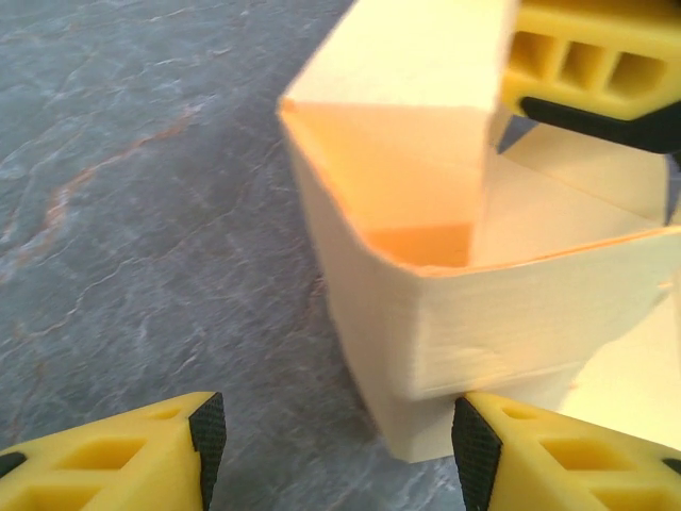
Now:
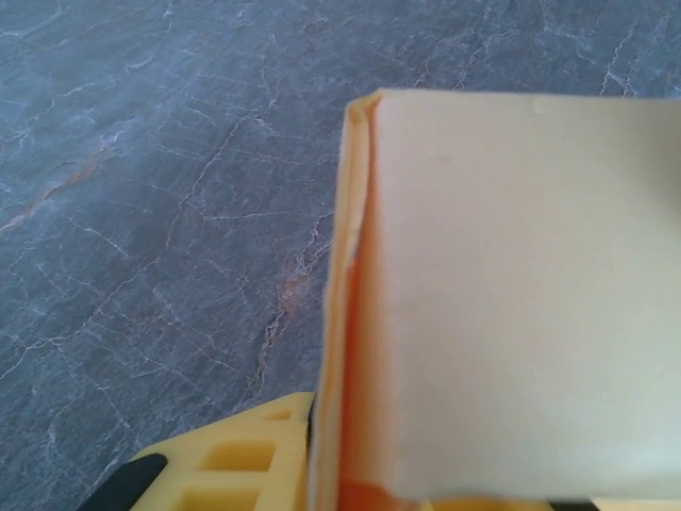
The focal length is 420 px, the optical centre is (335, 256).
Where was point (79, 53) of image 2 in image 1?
[168, 31]
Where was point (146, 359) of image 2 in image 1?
[219, 287]
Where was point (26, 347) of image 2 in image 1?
[122, 261]
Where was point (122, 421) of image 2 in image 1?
[200, 329]
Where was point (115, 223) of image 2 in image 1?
[197, 177]
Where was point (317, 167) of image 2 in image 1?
hidden
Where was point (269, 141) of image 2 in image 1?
hidden
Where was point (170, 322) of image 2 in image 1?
[240, 262]
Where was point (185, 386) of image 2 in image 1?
[250, 313]
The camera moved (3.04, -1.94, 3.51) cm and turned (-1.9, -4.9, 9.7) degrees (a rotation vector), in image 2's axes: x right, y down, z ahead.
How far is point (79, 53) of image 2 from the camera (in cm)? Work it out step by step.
In image 1: (168, 31)
Lens distortion: small
With the camera's turn undone = (168, 31) rotated by (1.9, 4.9, -9.7) degrees = (170, 49)
Parallax in x = 170 − 79 = 91 px
Pixels from centre = 170 − 335 = -165 px
Depth = (focal length × move right − pixels from centre × move ahead) ÷ parallax = (420 × 3.04 − (-165) × 3.51) ÷ 91 = (1276.8 − (-579.15)) ÷ 91 = 1855.95 ÷ 91 = 20.4 cm
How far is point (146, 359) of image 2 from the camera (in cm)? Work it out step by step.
In image 1: (219, 287)
Lens distortion: small
With the camera's turn undone = (219, 287) rotated by (1.9, 4.9, -9.7) degrees = (262, 288)
Parallax in x = 262 − 146 = 116 px
Pixels from centre = 262 − 335 = -73 px
Depth = (focal length × move right − pixels from centre × move ahead) ÷ parallax = (420 × 3.04 − (-73) × 3.51) ÷ 116 = (1276.8 − (-256.23)) ÷ 116 = 1533.03 ÷ 116 = 13.2 cm
